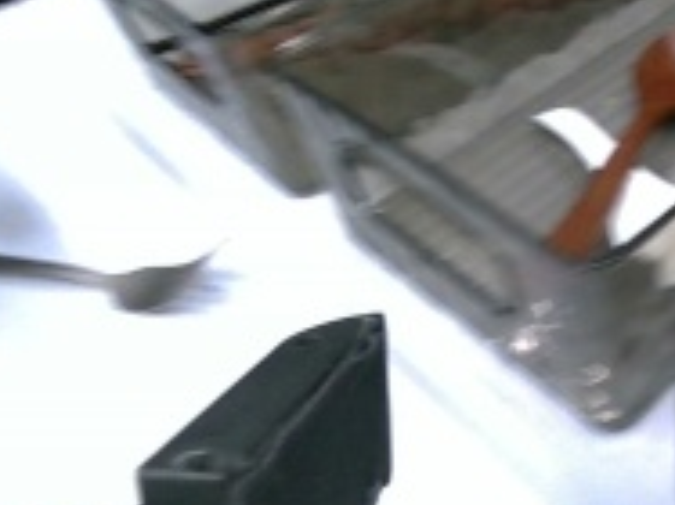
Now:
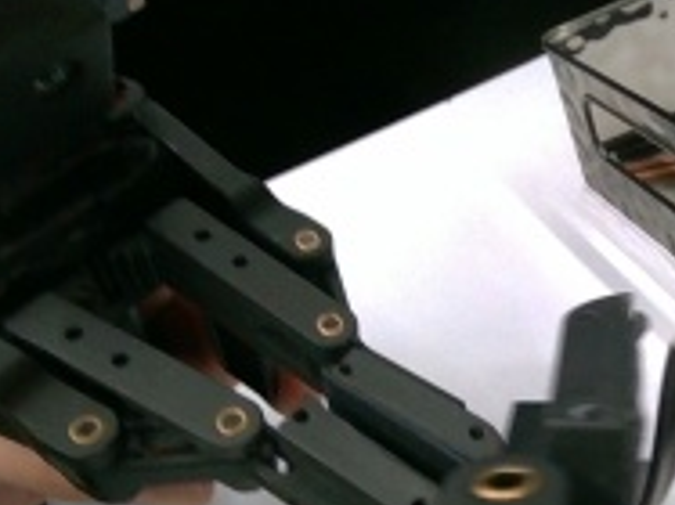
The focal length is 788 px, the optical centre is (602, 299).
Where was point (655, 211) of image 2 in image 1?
[196, 99]
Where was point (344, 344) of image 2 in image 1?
moved
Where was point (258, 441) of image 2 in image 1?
moved
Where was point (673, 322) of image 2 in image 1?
[217, 200]
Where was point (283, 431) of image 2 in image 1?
moved
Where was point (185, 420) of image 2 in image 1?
out of view
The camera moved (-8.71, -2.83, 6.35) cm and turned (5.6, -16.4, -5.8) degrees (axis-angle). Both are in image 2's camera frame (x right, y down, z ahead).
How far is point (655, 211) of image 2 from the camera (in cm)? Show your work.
Same point in image 1: (196, 99)
Lens distortion: small
With the camera's turn undone = (196, 99) rotated by (-5.6, 16.4, 5.8) degrees = (471, 169)
Parallax in x = 471 - 655 = -184 px
Pixels from centre = 471 - 602 = -131 px
Depth = (focal length * move right - pixels from centre * move ahead) / parallax = (788 * (-8.71) - (-131) * 6.35) / (-184) = (-6863.48 - (-831.85)) / (-184) = -6031.63 / (-184) = 32.8 cm
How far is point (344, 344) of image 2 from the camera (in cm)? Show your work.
Same point in image 1: it moved, so can't triangulate
Depth: about 15.8 cm
